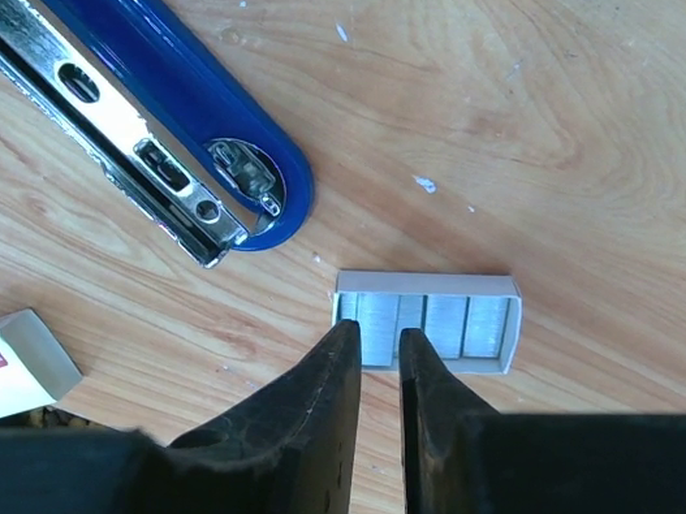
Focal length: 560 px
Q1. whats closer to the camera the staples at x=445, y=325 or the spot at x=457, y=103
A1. the spot at x=457, y=103

